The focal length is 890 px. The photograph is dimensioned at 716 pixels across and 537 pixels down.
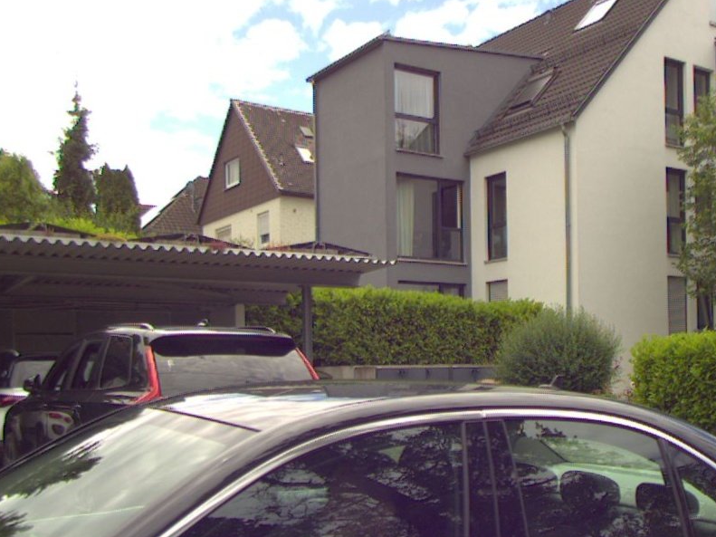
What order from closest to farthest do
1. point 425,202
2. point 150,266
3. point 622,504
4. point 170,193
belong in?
1. point 622,504
2. point 150,266
3. point 425,202
4. point 170,193

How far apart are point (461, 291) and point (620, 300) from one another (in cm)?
468

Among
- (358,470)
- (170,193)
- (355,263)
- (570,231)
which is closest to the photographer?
(358,470)

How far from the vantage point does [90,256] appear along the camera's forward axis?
13305 millimetres

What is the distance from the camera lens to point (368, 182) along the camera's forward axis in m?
25.1

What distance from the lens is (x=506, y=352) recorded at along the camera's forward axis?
17630mm

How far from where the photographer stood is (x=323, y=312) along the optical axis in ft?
67.3

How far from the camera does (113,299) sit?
17.8 metres

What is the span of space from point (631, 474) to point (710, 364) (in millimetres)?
11211

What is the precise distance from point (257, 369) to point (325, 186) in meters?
20.7

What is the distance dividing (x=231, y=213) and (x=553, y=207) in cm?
2105

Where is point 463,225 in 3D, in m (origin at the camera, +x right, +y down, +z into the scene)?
(3.09, -1.17, 26.00)

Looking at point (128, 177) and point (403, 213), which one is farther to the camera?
point (128, 177)

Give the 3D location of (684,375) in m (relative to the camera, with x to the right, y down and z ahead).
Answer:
(5.06, 1.59, 13.55)

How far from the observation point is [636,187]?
78.4ft

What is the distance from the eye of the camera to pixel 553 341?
56.4 ft

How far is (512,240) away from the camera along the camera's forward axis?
80.0ft

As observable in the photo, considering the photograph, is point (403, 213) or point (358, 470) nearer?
point (358, 470)

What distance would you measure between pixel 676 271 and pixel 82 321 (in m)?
15.9

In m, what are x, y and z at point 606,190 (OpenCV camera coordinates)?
(6.50, -1.92, 23.30)

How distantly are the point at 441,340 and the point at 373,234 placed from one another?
4.88m

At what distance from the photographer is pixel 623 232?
2354 centimetres

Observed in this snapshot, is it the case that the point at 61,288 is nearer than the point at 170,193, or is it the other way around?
the point at 61,288
